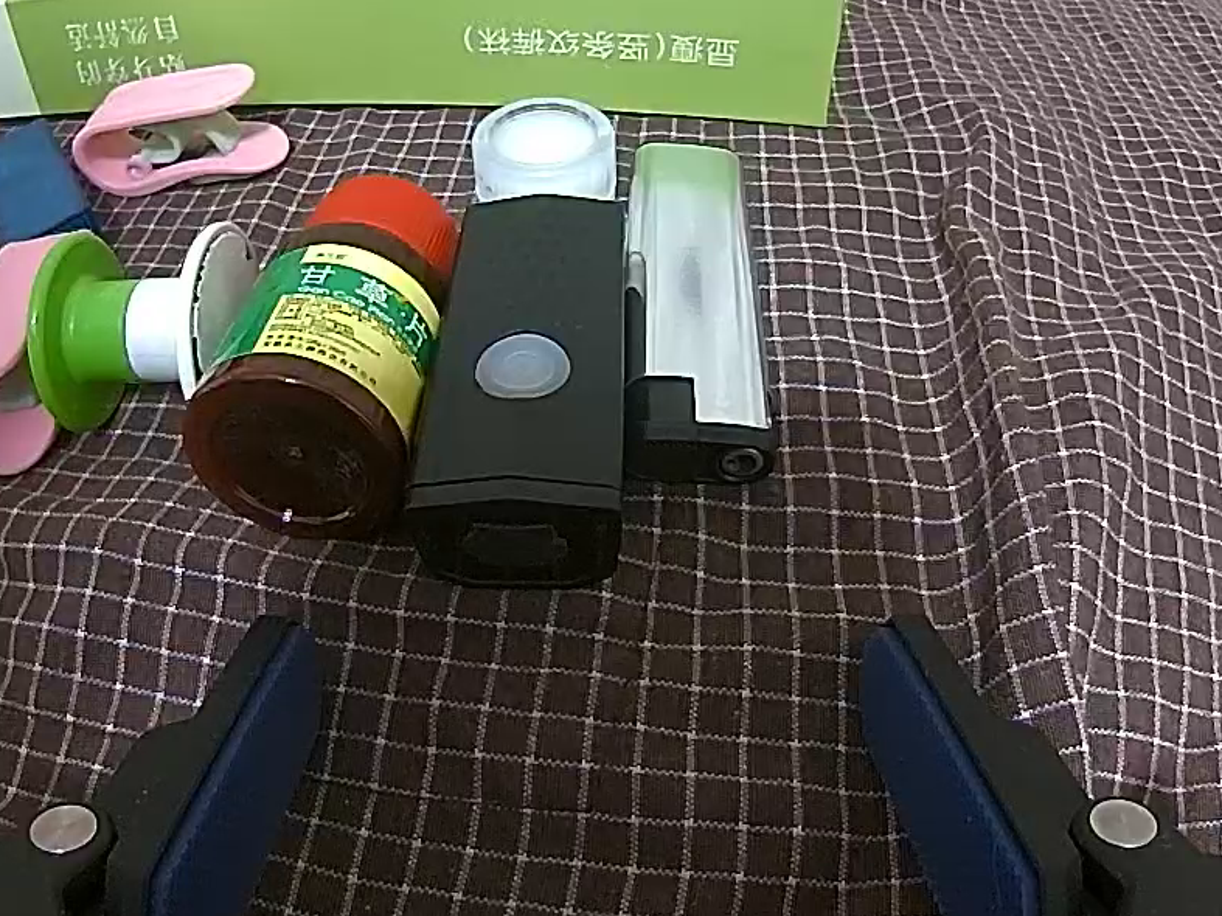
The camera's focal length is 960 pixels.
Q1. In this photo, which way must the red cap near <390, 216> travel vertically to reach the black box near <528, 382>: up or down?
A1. down

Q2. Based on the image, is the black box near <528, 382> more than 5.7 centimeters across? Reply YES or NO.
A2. NO.

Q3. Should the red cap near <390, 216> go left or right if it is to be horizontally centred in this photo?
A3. right

